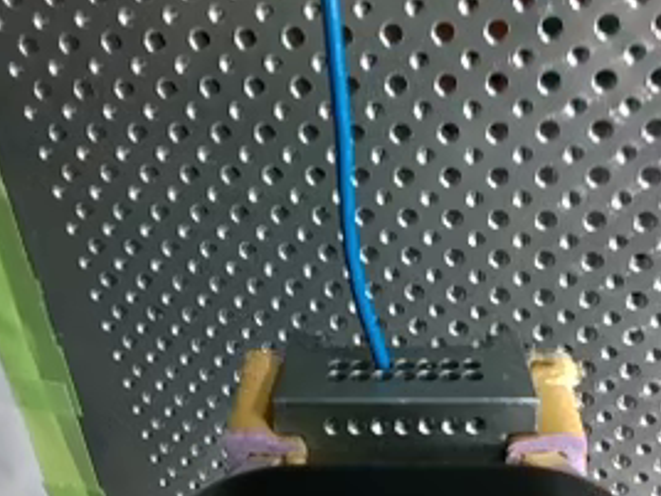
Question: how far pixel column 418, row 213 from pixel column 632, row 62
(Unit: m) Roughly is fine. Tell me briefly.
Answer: Approximately 0.11 m.

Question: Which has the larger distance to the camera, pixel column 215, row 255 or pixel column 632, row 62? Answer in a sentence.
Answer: Pixel column 215, row 255 is further away.

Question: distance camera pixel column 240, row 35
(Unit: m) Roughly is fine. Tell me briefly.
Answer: 0.31 m from the camera.

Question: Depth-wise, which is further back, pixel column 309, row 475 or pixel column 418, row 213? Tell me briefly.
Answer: Farther: pixel column 418, row 213

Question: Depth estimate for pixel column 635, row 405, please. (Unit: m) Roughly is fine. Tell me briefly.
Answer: Roughly 0.35 m from the viewpoint.

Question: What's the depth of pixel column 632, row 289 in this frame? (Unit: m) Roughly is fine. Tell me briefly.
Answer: About 0.31 m from the camera.

